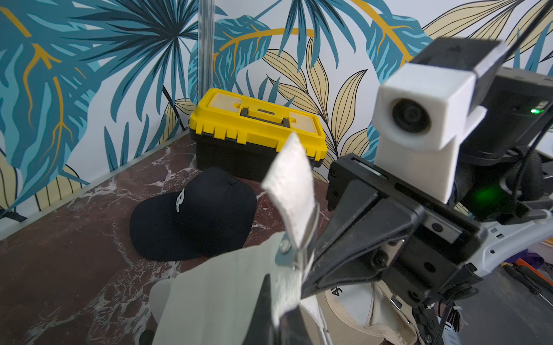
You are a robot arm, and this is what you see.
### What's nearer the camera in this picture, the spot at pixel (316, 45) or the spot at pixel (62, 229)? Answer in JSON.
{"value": "spot at pixel (62, 229)"}

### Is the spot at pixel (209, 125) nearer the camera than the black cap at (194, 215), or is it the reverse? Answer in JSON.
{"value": "black cap at (194, 215)"}

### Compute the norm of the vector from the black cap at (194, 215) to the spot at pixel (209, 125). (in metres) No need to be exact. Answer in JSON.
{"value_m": 0.21}

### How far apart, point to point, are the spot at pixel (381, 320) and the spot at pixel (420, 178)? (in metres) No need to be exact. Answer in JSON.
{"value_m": 0.38}

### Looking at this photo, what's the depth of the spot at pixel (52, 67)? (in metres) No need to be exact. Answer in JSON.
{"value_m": 0.33}

